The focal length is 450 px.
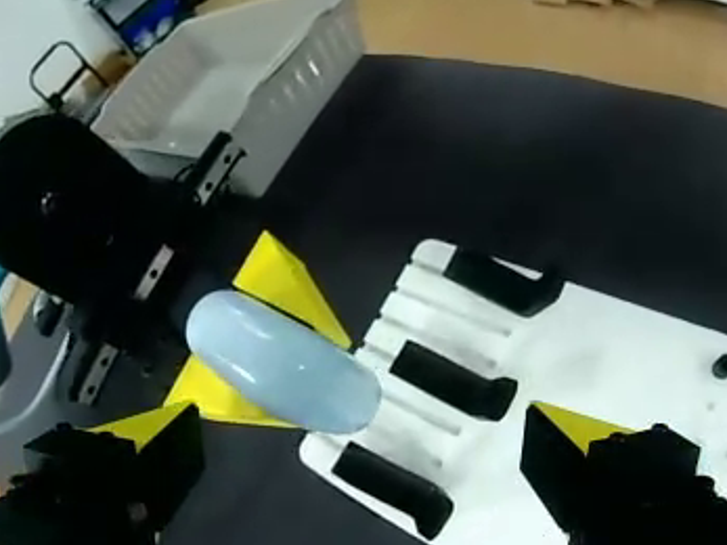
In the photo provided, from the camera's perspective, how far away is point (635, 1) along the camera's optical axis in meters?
1.274

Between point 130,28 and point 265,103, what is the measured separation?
3.306 meters

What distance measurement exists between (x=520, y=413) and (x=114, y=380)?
1.109 feet

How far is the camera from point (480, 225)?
0.909 ft

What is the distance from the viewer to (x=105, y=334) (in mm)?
162

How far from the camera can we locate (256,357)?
0.103 m

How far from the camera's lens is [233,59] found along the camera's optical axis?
547 mm

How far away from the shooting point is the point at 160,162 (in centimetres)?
39.9

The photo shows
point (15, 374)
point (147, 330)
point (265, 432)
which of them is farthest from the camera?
point (15, 374)

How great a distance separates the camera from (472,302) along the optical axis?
0.818ft

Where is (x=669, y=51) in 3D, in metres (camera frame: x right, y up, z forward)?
(1.072, 0.771, 1.142)

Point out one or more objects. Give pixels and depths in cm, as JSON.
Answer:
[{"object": "black table", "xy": [621, 172], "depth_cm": 25.1}]

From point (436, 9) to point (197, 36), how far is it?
1.590 m

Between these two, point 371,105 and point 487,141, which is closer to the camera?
point 487,141

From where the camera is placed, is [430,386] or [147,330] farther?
[430,386]

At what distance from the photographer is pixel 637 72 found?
1161mm

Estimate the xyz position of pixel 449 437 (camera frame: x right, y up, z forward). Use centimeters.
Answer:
(4.4, -8.6, 21.8)

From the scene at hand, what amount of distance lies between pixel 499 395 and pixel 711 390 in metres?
0.116
